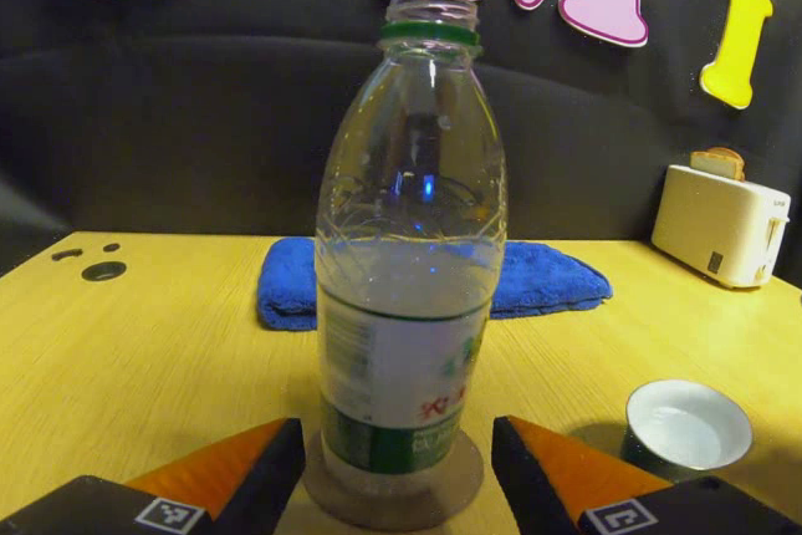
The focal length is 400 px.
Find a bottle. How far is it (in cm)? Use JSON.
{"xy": [409, 239], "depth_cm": 10.2}
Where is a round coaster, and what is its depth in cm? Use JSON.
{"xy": [420, 510], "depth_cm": 14.5}
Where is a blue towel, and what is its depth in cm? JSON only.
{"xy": [553, 283], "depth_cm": 36.2}
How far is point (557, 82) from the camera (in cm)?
40.3
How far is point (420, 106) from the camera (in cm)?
9.6
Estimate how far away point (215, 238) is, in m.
0.458
